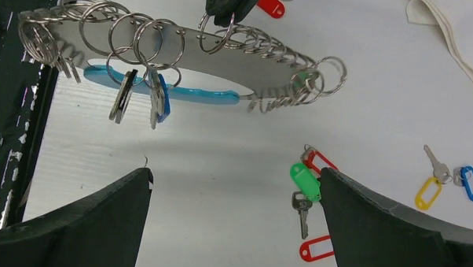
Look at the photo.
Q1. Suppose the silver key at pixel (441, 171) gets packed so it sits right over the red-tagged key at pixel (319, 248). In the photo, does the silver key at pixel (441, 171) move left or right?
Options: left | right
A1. left

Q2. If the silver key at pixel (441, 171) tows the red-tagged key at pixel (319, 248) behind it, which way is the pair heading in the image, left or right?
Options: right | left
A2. right

